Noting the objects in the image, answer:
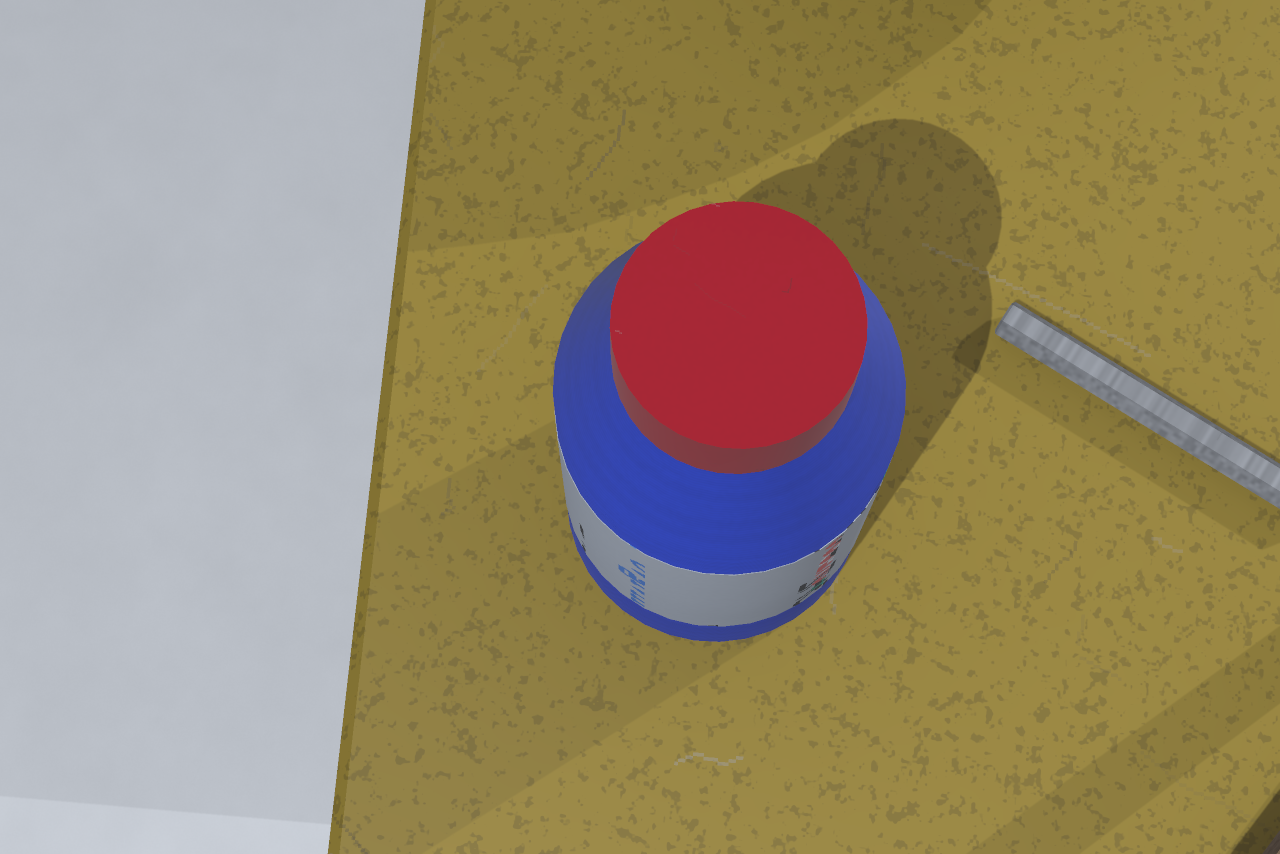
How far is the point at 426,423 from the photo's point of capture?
37.7 cm

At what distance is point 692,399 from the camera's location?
280 millimetres

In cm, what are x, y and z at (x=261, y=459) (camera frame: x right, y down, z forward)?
(-18.8, 1.6, 120.7)

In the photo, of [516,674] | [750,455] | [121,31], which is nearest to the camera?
[750,455]

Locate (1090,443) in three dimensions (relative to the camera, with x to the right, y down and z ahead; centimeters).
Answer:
(7.0, 0.3, 37.6)

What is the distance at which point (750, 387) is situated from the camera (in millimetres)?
281

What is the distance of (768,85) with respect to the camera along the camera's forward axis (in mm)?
390

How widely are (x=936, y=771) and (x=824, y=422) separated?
3.92 inches

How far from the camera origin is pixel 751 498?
29.6 cm

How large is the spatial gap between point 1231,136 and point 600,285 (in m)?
0.13

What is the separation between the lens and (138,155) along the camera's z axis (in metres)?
1.25

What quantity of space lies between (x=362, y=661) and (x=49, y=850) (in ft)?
2.77

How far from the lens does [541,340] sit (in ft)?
1.25

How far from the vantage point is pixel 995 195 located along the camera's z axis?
0.39 meters

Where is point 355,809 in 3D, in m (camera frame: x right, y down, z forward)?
(-0.042, 0.057, 0.363)

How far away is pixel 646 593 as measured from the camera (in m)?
0.34

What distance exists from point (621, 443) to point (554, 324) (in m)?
0.09

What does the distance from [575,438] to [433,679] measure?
7.5cm

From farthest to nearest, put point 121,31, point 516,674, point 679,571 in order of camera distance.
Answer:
1. point 121,31
2. point 516,674
3. point 679,571

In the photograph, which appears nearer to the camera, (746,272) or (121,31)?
(746,272)

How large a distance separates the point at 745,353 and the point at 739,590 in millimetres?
54
